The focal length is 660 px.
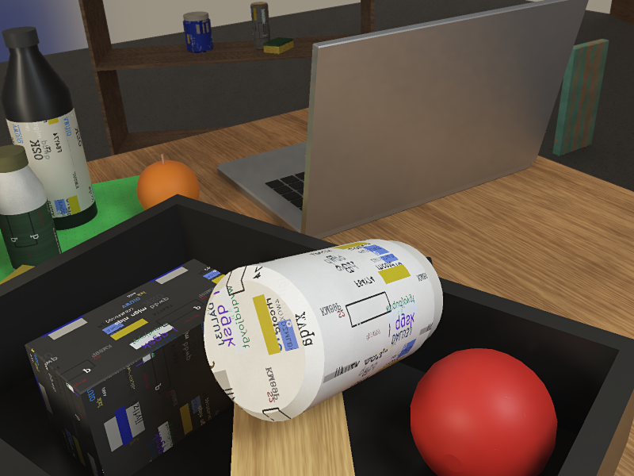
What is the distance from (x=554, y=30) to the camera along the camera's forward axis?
0.641 m

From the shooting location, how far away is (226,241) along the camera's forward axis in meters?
0.532

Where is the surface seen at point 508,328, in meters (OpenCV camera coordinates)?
(0.117, 0.056, 0.403)

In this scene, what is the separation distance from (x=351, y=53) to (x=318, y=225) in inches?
6.71

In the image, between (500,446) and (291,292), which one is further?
(500,446)

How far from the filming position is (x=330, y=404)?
0.361m

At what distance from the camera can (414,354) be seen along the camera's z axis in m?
0.460

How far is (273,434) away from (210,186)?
1.492ft

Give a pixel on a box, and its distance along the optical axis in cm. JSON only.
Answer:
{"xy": [131, 373], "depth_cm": 36.8}

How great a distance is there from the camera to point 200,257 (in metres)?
0.563

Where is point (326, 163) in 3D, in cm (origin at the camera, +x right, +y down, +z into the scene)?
(0.9, -6.6, 58.1)

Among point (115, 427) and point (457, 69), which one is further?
point (457, 69)

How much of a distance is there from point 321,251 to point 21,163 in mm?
322

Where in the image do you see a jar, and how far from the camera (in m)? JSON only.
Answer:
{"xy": [318, 323], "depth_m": 0.294}

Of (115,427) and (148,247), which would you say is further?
(148,247)

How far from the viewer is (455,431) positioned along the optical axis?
336 millimetres

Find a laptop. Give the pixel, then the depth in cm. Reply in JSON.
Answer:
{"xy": [415, 117], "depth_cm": 60.8}

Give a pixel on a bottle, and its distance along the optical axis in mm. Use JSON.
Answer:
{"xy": [24, 211], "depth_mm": 556}

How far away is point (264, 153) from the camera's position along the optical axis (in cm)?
80.7

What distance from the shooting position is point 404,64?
1.843 feet
